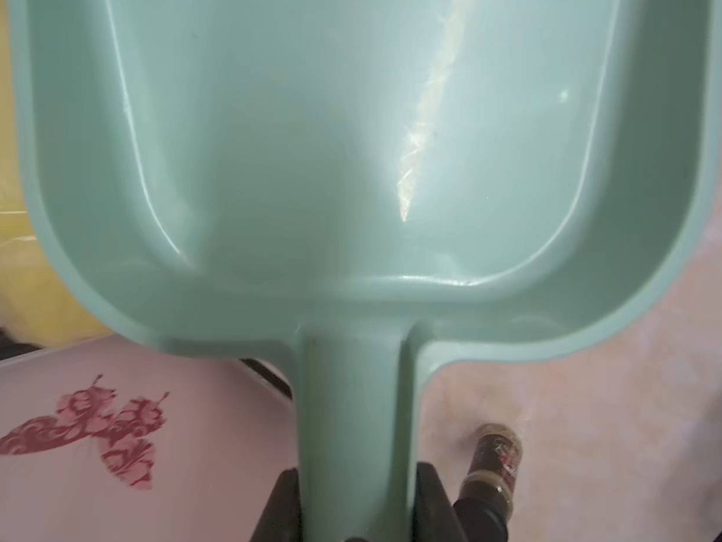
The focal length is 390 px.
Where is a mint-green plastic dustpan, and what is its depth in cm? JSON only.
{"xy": [369, 152], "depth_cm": 10.1}
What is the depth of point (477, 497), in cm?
29.4
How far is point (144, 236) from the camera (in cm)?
10.6
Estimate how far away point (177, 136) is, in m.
0.105
